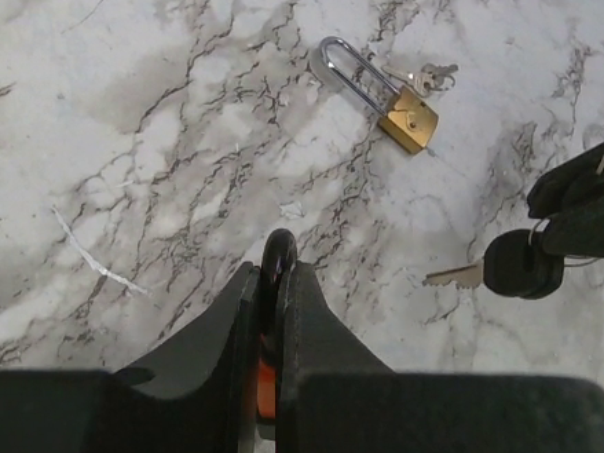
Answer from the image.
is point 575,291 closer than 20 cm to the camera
no
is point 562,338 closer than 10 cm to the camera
no
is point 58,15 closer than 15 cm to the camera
no
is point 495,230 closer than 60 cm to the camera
yes
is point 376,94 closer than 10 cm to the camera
no
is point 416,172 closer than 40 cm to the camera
yes
